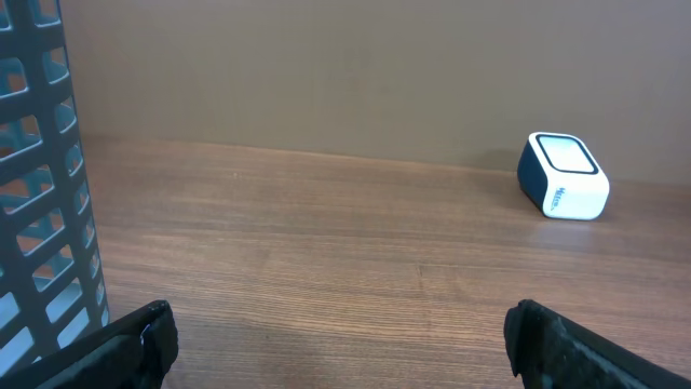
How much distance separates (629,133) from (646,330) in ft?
1.31

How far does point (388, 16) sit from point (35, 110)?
0.47m

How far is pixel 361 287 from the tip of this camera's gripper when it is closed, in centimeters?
26.1

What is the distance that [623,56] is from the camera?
1.732ft

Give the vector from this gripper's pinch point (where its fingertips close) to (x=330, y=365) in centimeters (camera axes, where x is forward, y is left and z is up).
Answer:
(17.8, 1.1, -9.9)

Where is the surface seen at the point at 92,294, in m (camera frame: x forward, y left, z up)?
(0.211, 0.155, -0.060)

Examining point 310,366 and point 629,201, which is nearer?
point 310,366

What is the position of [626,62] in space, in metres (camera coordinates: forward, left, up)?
(0.531, -0.430, 0.205)

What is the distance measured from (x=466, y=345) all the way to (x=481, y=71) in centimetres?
42.3

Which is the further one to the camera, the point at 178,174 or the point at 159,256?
the point at 178,174

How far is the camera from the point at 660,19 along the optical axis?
502 mm

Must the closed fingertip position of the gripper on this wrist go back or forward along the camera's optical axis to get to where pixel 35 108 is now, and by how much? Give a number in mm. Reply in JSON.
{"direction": "forward", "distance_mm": 58}

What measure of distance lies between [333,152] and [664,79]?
1.765 feet

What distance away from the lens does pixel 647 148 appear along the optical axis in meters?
0.60

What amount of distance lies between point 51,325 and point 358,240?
0.29 metres

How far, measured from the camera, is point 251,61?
0.56 meters

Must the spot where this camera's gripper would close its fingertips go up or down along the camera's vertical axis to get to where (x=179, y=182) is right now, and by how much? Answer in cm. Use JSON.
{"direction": "up", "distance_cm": 5.4}

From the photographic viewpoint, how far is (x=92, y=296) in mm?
212

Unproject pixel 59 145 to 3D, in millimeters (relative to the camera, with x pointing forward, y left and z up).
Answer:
(171, 142, 25)

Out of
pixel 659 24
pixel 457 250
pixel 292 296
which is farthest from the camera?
pixel 659 24

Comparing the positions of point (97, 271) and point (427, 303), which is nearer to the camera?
point (97, 271)

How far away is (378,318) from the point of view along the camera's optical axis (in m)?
0.32

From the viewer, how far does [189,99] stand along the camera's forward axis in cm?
59.5

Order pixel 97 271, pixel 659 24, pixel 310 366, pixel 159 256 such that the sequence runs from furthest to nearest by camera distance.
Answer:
1. pixel 659 24
2. pixel 159 256
3. pixel 310 366
4. pixel 97 271

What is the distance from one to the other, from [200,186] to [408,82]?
35.8cm

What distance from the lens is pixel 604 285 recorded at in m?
0.38

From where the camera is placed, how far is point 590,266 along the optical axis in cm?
40.7
